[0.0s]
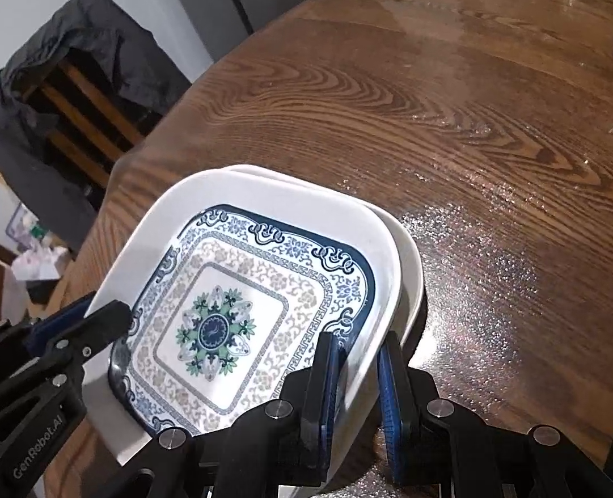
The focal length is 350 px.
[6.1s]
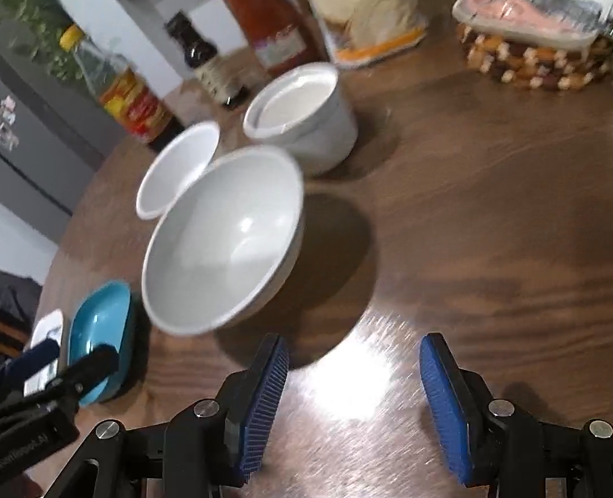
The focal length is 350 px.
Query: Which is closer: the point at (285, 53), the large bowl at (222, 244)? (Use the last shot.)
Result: large bowl at (222, 244)
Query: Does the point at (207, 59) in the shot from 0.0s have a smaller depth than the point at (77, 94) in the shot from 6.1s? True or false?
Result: False.
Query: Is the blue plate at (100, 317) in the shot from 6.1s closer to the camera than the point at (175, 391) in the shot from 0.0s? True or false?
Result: False.
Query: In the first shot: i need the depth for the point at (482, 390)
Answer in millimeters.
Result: 127
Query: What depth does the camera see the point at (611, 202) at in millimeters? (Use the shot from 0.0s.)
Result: 138
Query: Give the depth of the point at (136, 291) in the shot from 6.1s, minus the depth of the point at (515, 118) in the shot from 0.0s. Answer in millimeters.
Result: 169
